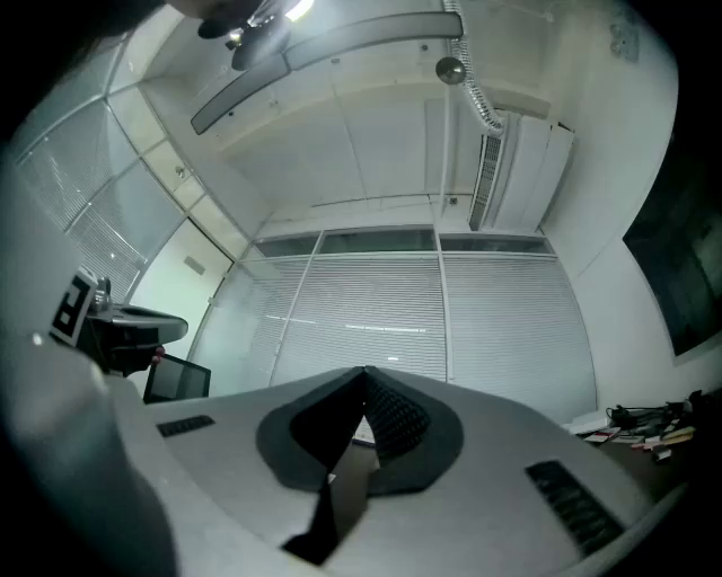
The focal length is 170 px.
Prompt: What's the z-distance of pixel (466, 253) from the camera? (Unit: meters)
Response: In camera coordinates, pixel (466, 253) has a depth of 1.387 m.

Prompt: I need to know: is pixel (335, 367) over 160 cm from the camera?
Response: nope

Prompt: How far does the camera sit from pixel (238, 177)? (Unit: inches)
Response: The distance from the camera to pixel (238, 177) is 75.8 in.

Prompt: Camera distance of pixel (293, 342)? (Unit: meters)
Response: Pixel (293, 342) sits 1.288 m from the camera.

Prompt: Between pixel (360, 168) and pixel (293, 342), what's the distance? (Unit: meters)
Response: The straight-line distance between pixel (360, 168) and pixel (293, 342) is 2.035 m.

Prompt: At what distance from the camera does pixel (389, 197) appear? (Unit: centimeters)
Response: The depth of pixel (389, 197) is 209.3 cm.

